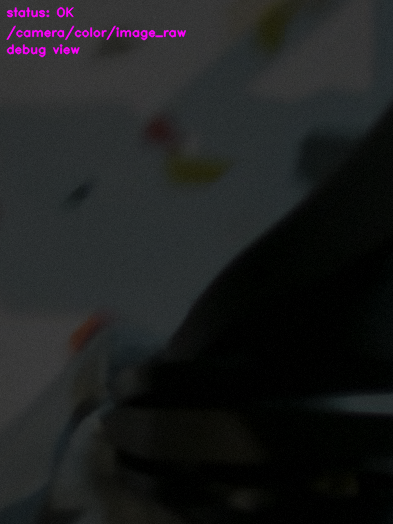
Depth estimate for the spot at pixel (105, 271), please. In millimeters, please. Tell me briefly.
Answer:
About 142 millimeters from the camera.
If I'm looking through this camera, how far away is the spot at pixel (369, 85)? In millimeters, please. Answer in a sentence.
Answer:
I'd estimate 147 millimeters.
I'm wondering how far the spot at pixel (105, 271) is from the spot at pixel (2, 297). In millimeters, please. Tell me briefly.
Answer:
Approximately 22 millimeters.
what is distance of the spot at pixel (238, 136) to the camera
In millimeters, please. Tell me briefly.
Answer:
Close to 146 millimeters.
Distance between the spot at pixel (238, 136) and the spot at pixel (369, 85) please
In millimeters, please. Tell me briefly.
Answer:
roughly 28 millimeters
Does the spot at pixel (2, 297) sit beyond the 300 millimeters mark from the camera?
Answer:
no
